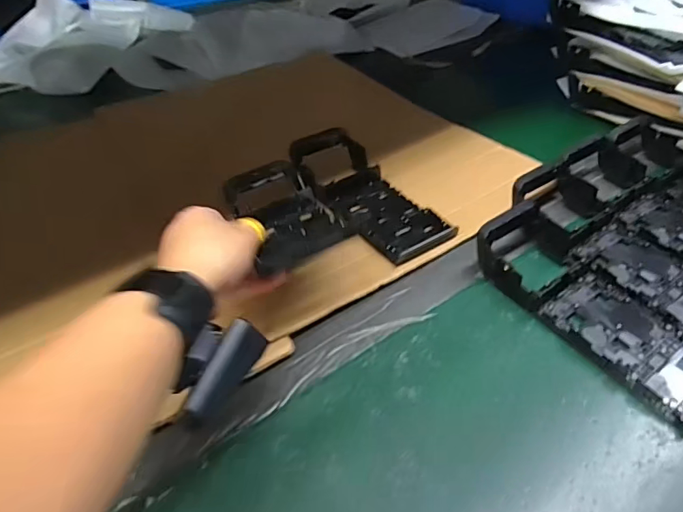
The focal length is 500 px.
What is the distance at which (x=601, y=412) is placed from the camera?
333 millimetres

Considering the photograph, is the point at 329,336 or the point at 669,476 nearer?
the point at 669,476

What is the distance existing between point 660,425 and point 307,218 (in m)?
0.33

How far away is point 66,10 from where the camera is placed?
96.9cm

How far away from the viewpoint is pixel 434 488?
311mm

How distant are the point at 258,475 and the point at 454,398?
0.467 feet

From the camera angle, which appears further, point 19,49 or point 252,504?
point 19,49

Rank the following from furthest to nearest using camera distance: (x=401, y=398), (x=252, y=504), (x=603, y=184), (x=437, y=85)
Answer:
1. (x=437, y=85)
2. (x=603, y=184)
3. (x=401, y=398)
4. (x=252, y=504)

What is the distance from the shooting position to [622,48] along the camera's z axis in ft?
1.86

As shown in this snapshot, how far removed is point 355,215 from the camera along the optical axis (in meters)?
0.51

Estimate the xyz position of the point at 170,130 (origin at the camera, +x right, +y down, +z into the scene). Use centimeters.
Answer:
(-21.0, -15.8, 66.8)

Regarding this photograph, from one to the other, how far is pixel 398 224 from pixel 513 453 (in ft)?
0.81

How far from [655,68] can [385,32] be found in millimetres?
588

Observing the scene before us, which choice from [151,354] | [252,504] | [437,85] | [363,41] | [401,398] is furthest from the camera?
[363,41]

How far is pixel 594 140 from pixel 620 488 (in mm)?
363

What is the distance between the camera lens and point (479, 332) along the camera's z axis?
1.303 ft

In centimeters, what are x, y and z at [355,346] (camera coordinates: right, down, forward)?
(1.3, 7.3, 40.4)

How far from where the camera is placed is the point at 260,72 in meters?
0.75

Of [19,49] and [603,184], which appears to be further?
[19,49]

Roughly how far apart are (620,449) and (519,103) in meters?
0.69

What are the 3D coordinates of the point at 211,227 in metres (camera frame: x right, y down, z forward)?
(-0.087, -0.020, 0.359)

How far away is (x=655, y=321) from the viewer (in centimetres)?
37.2

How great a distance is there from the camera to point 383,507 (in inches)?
12.09
